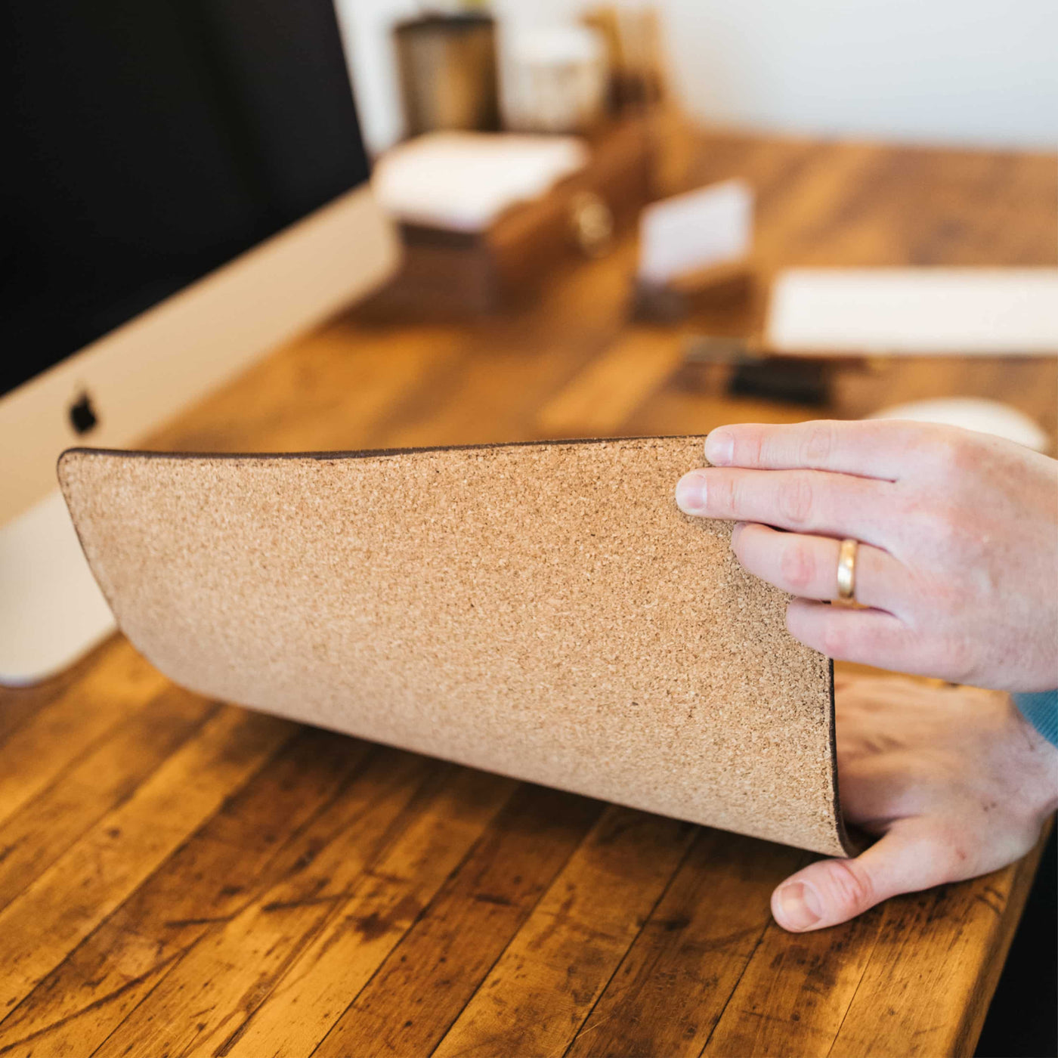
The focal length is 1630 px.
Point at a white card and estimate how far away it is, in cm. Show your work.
Location: (695, 230)
Edge pixels: (639, 259), (753, 201)
Span in pixels = sqrt((753 - 639)**2 + (259 - 201)**2) = 128 px
True span ~ 8.4 cm
Depth = focal length * true span / span in pixels = 1630 * 8.4 / 128 = 107.0 cm
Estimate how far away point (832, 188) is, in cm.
124.8
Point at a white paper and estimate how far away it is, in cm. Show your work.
Location: (471, 174)
Edge pixels: (375, 192), (587, 156)
Span in pixels = sqrt((587 - 375)**2 + (192 - 156)**2) = 215 px
True span ~ 15.2 cm
Depth = focal length * true span / span in pixels = 1630 * 15.2 / 215 = 115.2 cm
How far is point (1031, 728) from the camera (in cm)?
66.9
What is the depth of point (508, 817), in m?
0.698
